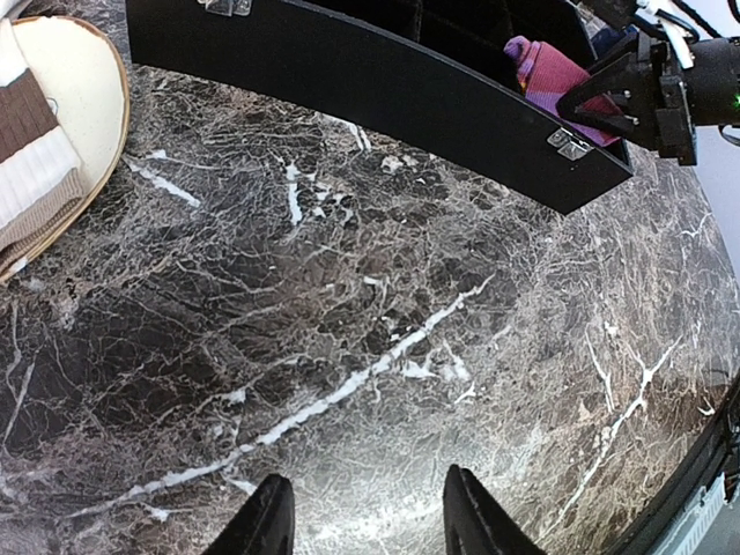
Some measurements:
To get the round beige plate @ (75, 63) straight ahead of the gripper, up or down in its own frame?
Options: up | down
up
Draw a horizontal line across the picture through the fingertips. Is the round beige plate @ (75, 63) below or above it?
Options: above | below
above
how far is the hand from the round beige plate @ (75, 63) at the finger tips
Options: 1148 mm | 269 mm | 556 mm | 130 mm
269 mm
